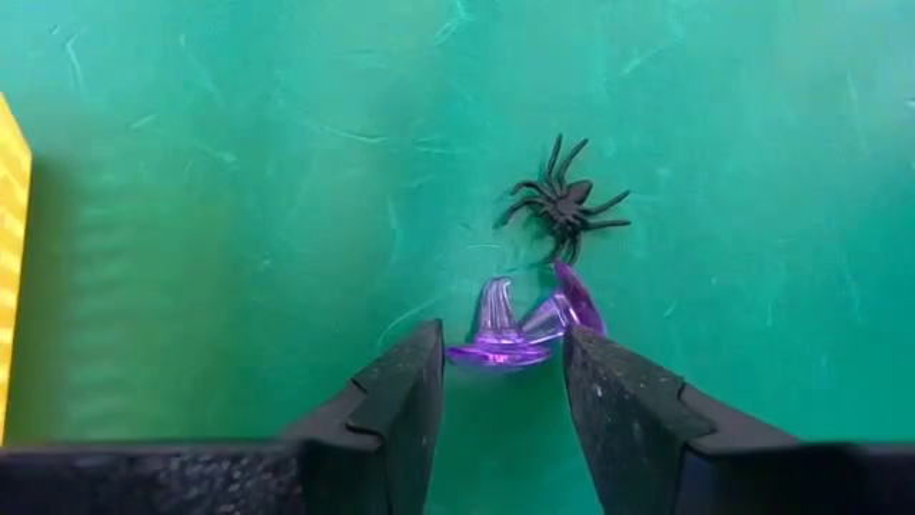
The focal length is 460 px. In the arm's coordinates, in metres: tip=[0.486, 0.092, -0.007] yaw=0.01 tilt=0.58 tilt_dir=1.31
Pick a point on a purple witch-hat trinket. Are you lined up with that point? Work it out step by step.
Purple witch-hat trinket: pixel (498, 325)
Spot straight below the gripper: (504, 342)
Error right in the image: about -0.003 m
Error up in the image: about 0.004 m
Image right, in the arm's axes = (cos(yaw), sin(yaw)) = (cos(0.01), sin(0.01)) = (1.000, 0.010)
Image up, in the arm's axes = (-sin(yaw), cos(yaw)) = (-0.010, 1.000)
Move = error right * image right + error up * image up = -0.003 * (1.000, 0.010) + 0.004 * (-0.010, 1.000) = (-0.003, 0.004) m
Target = tip + move = (0.486, 0.092) + (-0.003, 0.004) = (0.483, 0.096) m
Length of the move = sqrt((-0.003)^2 + 0.004^2) = 0.005 m
Lined up (within 0.02 m)? 0.005 < 0.02, so yes
